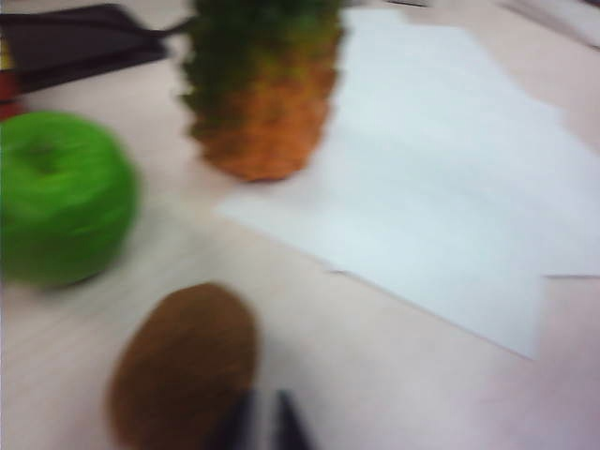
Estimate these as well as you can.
I need to line up with the apple. How far sideways in mm? Use a full sentence.
Compared with the fingertips, the apple sits off to the side by 92 millimetres left.

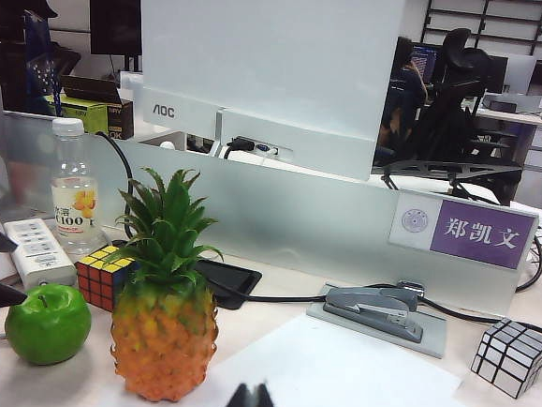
I need to line up with the glossy green apple. How far sideways in mm? Use a full sentence.
Compared with the fingertips, the glossy green apple sits off to the side by 235 millimetres left.

